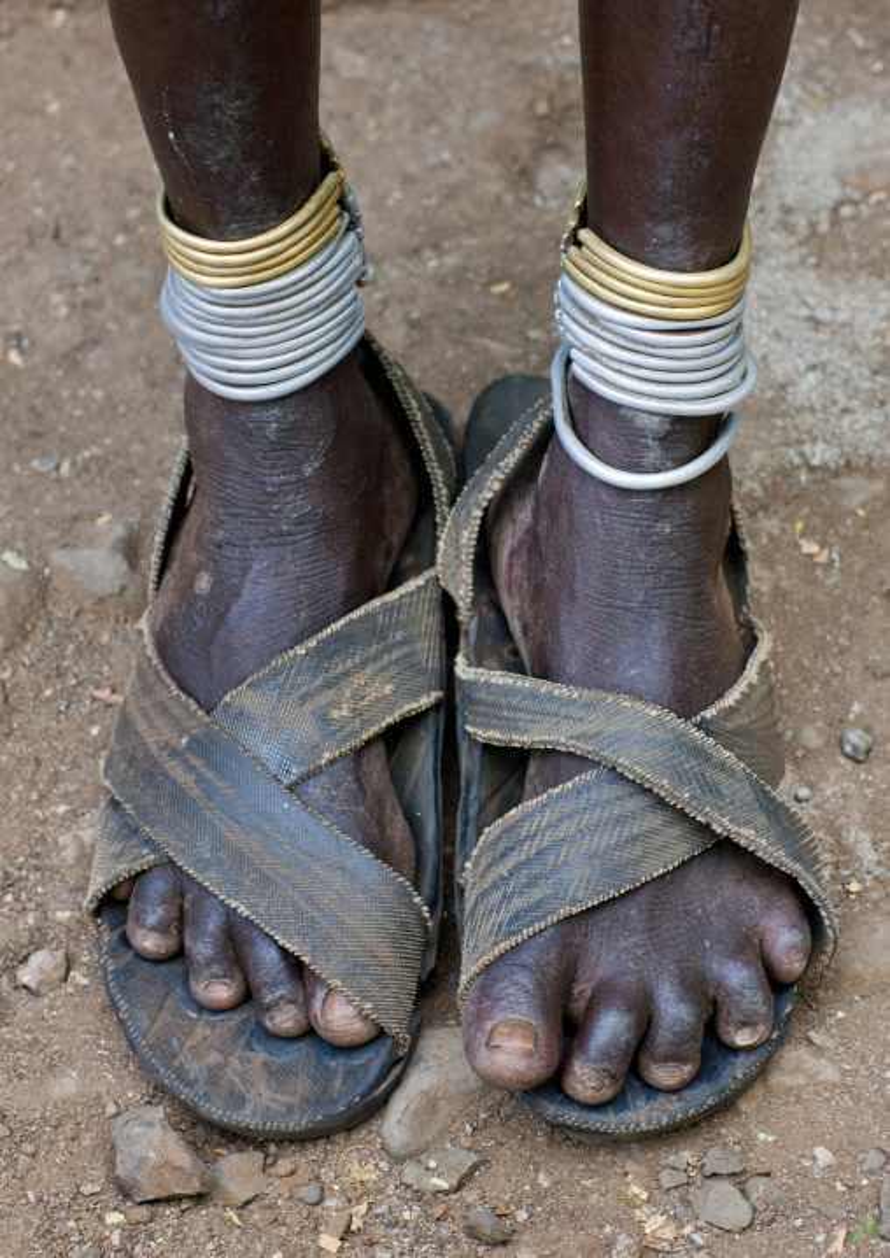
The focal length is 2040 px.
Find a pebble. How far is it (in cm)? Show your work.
Position in the image: (430, 1094)
Edges: (398, 1159), (459, 1029)
Size in the image = sqrt((459 - 398)^2 + (1159 - 1029)^2) = 144 px
Actual size: about 4.3 cm
Distance from the camera = focal length * actual size / size in the image = 2040 * 4.3 / 144 = 60.9 cm
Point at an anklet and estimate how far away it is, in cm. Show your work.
Position in the image: (650, 342)
Edges: (577, 195), (713, 465)
Size in the image = sqrt((713 - 577)^2 + (465 - 195)^2) = 302 px
Actual size: about 8.6 cm
Distance from the camera = focal length * actual size / size in the image = 2040 * 8.6 / 302 = 58.1 cm
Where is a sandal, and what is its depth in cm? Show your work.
Position in the image: (284, 840)
Edges: (228, 1127), (382, 349)
Size in the image = sqrt((382 - 228)^2 + (1127 - 349)^2) = 793 px
Actual size: about 24.1 cm
Distance from the camera = focal length * actual size / size in the image = 2040 * 24.1 / 793 = 62.0 cm
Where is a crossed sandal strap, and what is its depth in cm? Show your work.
Position in the image: (258, 812)
Edges: (261, 671), (402, 1043)
Size in the image = sqrt((402 - 261)^2 + (1043 - 671)^2) = 398 px
Actual size: about 12.1 cm
Distance from the camera = focal length * actual size / size in the image = 2040 * 12.1 / 398 = 62.0 cm
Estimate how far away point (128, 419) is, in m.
0.822
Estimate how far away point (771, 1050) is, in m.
0.594
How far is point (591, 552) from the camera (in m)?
0.626
